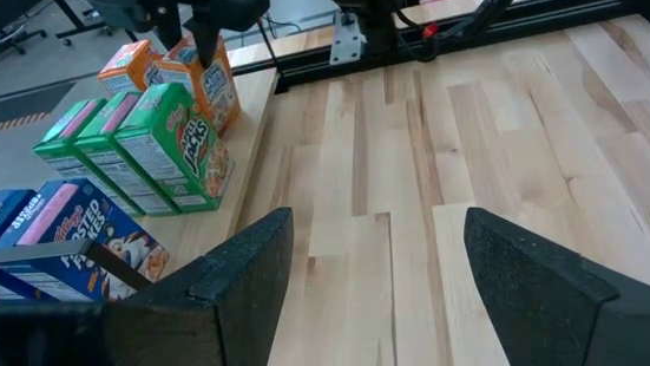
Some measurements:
does moving the blue cereal box located at (x=78, y=216) to the orange box located at (x=209, y=84) mean bringing it closer to the camera or farther from the camera?
Farther.
Ignoring left and right, is the blue cereal box located at (x=78, y=216) up or down from the orange box located at (x=209, y=84) in the picture?
Down.
Using the blue cereal box located at (x=78, y=216) as the origin, is the green cereal box located at (x=168, y=137) up or down along the image's vertical axis?
Up.
Someone wants to drag the orange box located at (x=209, y=84) to the blue cereal box located at (x=78, y=216). Do they drag it right or left in the picture?
Left.
Moving the gripper left: does that take it away from the green cereal box located at (x=168, y=137)? (yes/no)
No.
